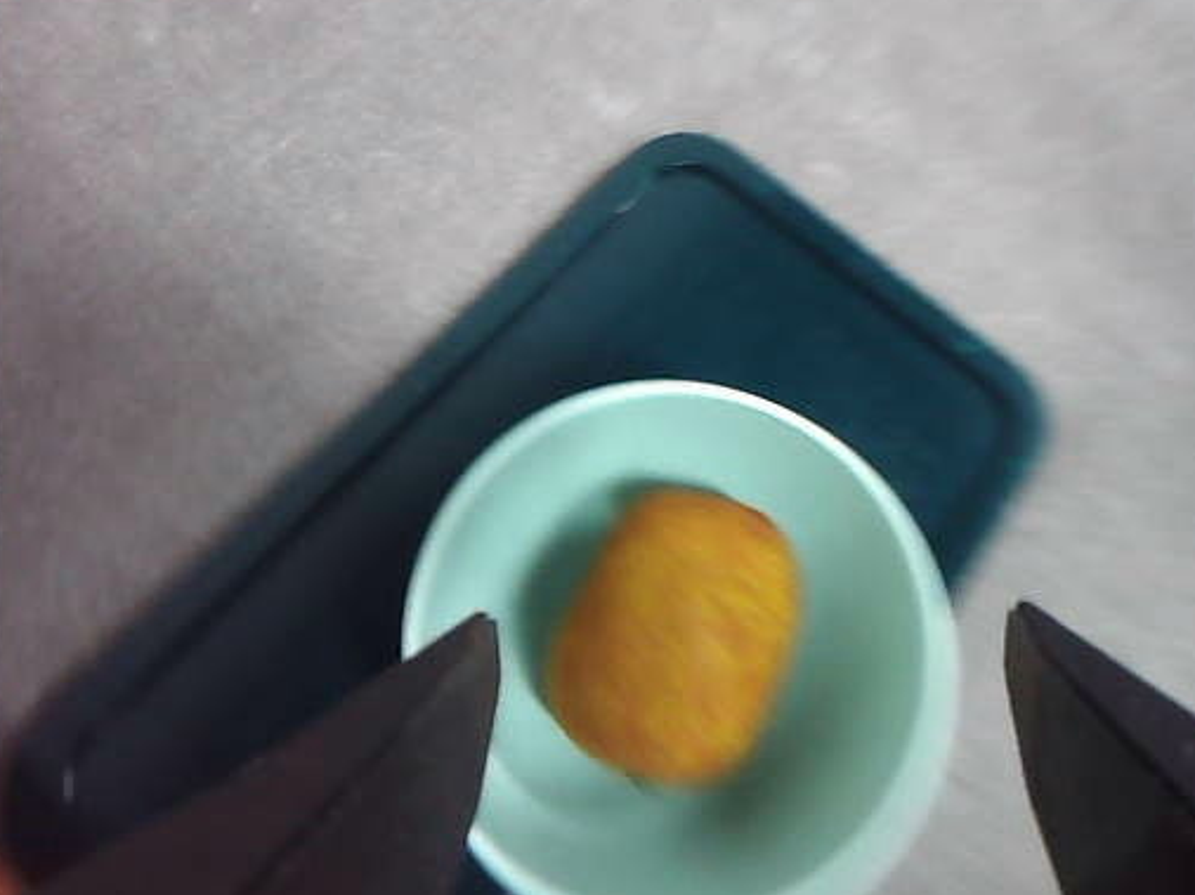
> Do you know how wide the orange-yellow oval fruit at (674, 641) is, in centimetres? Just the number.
5.5
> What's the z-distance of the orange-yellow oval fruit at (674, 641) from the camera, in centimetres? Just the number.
25.4
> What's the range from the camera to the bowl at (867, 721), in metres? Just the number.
0.266
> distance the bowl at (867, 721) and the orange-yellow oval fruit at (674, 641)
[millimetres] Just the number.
53
